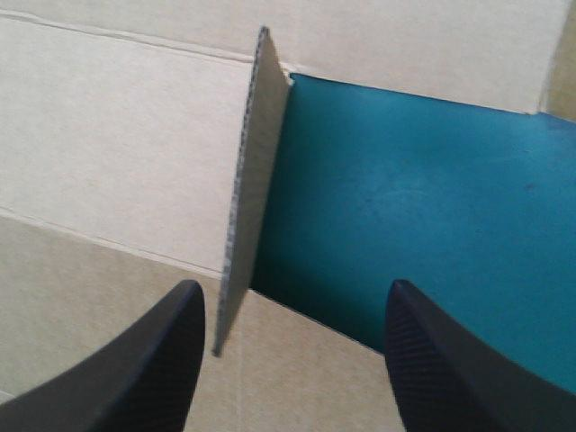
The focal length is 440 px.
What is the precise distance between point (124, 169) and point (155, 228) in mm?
33

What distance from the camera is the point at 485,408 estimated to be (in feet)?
0.214

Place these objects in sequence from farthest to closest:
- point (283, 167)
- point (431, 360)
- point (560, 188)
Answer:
point (283, 167)
point (560, 188)
point (431, 360)

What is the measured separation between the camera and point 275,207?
0.217 meters

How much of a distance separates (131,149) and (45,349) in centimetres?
15.9

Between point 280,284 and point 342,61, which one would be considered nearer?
point 342,61

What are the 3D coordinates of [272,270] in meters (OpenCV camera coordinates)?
(-0.008, 0.039, 0.228)

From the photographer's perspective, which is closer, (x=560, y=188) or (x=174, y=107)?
(x=560, y=188)

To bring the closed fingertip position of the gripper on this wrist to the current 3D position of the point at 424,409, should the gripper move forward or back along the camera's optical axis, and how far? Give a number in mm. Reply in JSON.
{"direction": "back", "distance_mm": 31}

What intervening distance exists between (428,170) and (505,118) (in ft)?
0.116

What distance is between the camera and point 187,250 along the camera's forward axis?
0.746 ft

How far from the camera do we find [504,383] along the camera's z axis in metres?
0.073

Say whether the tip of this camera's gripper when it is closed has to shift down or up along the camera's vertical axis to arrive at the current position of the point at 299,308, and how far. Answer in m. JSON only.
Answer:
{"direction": "down", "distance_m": 0.027}

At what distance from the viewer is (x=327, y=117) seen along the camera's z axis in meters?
0.197

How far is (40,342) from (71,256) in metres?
0.085

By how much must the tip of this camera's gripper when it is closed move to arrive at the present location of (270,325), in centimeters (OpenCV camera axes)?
(-1.0, 3.7, 11.5)

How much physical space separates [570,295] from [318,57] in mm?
147

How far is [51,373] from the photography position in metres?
0.297

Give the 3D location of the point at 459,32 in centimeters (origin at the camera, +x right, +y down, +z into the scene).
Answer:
(6.6, -6.2, 17.2)

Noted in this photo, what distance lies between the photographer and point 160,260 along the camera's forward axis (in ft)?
0.755

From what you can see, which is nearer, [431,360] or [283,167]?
[431,360]

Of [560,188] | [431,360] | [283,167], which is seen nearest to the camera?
[431,360]

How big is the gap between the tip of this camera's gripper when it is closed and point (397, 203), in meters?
0.095

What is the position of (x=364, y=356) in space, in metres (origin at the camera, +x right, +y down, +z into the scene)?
(0.039, 0.083, 0.228)

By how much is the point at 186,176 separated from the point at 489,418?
0.179 metres

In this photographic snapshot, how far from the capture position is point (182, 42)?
20.4 centimetres

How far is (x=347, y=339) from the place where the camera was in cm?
22.7
